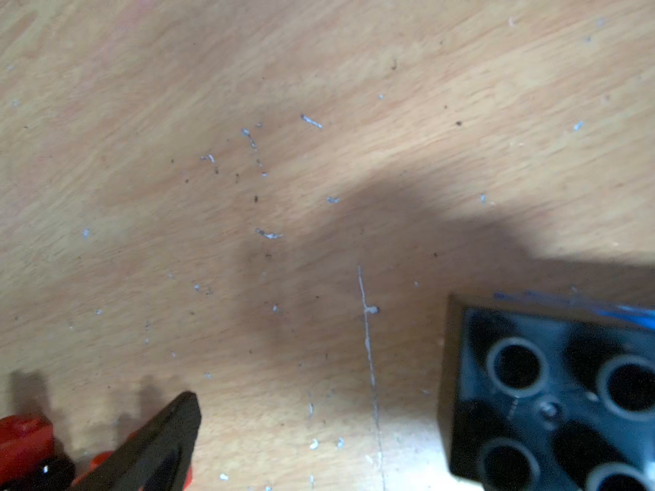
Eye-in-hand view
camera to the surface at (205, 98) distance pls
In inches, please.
~5.1 in
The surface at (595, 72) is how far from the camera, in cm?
~9.4 cm
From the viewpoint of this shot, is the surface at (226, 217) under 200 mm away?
yes
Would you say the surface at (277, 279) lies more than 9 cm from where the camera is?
yes
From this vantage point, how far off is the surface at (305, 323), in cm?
~11.7 cm
